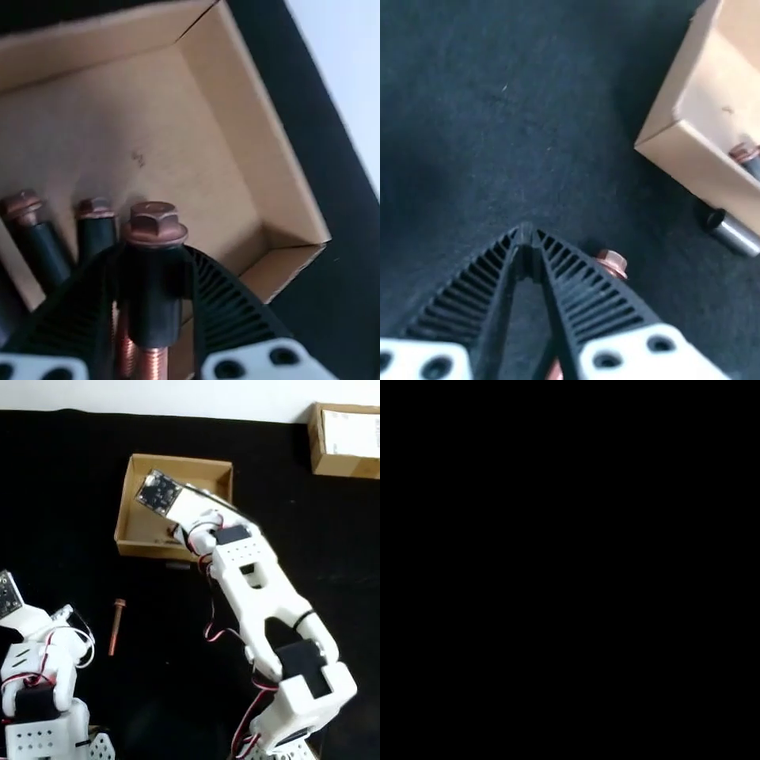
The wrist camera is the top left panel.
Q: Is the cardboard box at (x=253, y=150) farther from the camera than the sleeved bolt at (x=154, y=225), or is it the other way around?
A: the cardboard box
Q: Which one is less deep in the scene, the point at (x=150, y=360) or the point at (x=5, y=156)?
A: the point at (x=150, y=360)
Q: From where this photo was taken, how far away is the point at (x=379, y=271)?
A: 321 millimeters
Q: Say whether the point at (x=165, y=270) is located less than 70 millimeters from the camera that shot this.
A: no
